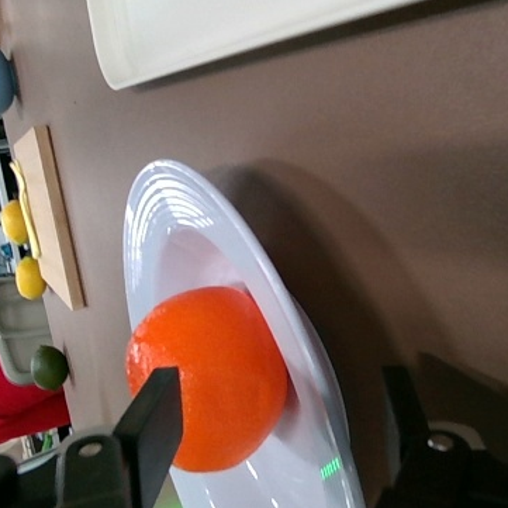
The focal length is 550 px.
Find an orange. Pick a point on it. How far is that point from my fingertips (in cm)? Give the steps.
Where the fingertips would meet: at (279, 389), depth ≈ 16.4 cm
Orange: at (210, 332), depth ≈ 20.9 cm
Ahead = object depth - fingertip depth = 20.9 - 16.4 = 4.5 cm
Right of the fingertips ≈ -3.0 cm
Down from the fingertips ≈ -0.5 cm
Distance = √(ahead² + right² + down²) = √(4.5² + (-3.0)² + (-0.5)²) = 5.4 cm
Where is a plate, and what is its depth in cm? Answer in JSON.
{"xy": [182, 231], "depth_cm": 24.6}
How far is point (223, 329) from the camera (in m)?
0.209
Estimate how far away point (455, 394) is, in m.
0.156
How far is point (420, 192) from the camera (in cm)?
15.3
